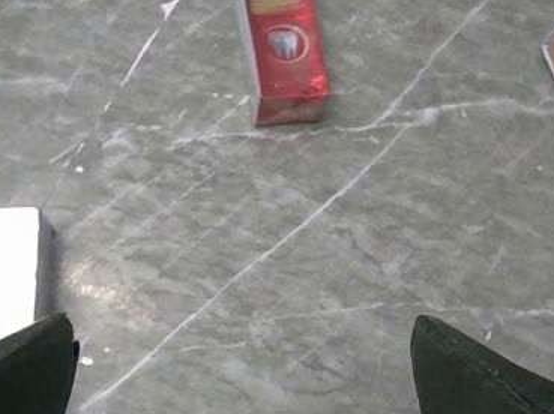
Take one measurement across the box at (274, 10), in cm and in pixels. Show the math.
Actual span ≈ 5.8 cm
Edges: (241, 16), (314, 4)
Span in the image = √((314 - 241)² + (16 - 4)²) = 74 px
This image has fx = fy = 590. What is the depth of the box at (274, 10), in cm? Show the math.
Depth = focal length · actual span / span in the image = 590 · 5.8 / 74 = 46.2 cm
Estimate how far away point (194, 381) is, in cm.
40.6
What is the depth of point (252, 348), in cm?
41.6
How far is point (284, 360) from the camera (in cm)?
41.7
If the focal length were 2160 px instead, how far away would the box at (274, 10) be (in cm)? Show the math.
Depth = focal length · actual span / span in the image = 2160 · 5.8 / 74 = 169.3 cm
